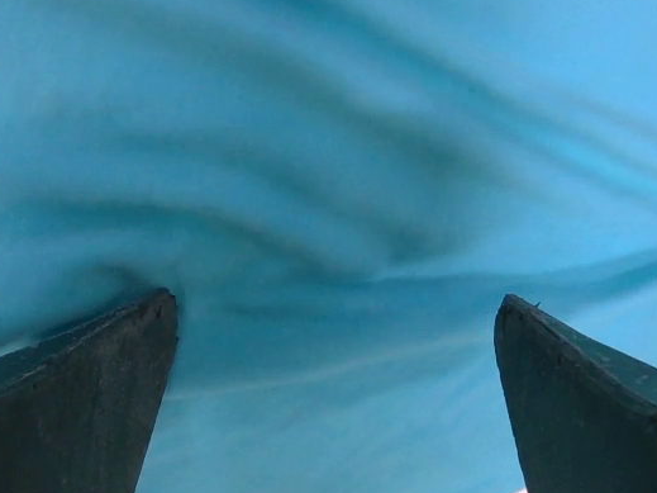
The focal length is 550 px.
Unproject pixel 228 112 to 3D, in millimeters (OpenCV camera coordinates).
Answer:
(-25, -34, 139)

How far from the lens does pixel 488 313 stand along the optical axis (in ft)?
0.640

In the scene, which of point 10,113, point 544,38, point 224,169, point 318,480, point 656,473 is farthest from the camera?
point 318,480

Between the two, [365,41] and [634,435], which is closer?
[634,435]

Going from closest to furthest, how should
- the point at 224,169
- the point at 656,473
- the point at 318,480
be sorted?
1. the point at 656,473
2. the point at 224,169
3. the point at 318,480

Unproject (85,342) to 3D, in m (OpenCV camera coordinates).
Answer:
(-0.045, 0.018, 0.104)

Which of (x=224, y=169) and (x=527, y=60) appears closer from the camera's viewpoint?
(x=224, y=169)

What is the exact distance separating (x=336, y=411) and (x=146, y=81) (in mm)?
120

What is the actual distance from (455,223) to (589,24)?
76 mm

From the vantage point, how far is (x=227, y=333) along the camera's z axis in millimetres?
161

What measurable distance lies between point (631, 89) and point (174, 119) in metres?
0.154

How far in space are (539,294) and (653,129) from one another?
0.242ft

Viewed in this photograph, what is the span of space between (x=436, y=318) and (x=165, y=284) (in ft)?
0.296

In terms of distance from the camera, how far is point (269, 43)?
5.36 inches

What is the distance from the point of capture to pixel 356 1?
13.9cm

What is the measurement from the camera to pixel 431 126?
16.0 centimetres

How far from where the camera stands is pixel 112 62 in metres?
0.126

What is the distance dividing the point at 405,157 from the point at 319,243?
0.118ft

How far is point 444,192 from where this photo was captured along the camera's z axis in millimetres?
170

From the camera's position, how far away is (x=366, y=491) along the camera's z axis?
207 millimetres

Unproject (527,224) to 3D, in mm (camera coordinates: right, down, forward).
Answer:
(70, -8, 187)

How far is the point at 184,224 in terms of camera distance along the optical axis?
0.145m

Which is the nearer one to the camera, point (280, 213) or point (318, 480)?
point (280, 213)
